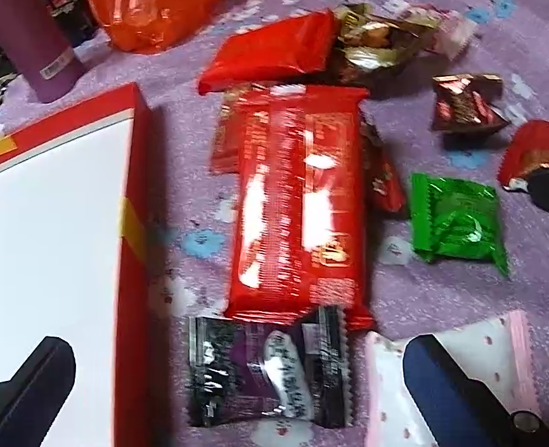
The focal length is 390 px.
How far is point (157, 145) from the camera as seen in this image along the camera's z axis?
0.252 meters

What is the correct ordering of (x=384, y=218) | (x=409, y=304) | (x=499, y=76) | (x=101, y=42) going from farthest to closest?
(x=101, y=42) > (x=499, y=76) > (x=384, y=218) > (x=409, y=304)

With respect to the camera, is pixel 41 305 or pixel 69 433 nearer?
pixel 69 433

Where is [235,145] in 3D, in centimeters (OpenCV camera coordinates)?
(-2.2, -4.3, 21.6)

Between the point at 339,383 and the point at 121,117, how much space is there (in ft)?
0.801

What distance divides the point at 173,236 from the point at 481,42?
0.814ft

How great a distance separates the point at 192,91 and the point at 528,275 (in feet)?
0.822

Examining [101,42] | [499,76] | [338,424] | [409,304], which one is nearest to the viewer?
[338,424]

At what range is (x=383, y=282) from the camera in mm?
155

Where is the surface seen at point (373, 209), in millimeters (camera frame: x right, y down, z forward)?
(46, -7, 181)

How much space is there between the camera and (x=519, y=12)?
23.2 centimetres

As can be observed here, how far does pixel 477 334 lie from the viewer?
123 millimetres

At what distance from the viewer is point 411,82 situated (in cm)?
22.9

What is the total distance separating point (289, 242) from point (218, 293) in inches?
1.71

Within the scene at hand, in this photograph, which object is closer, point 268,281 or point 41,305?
point 268,281

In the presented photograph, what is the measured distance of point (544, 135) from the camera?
15.9 centimetres

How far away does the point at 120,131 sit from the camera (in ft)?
0.884

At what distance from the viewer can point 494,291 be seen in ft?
0.454

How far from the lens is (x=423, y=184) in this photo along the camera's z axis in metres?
0.166

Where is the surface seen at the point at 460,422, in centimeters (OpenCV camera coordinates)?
(4.3, 4.5, 7.4)

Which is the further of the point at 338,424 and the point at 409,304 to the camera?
the point at 409,304

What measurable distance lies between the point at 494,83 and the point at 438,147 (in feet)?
0.215

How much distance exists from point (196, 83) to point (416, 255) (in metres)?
0.210
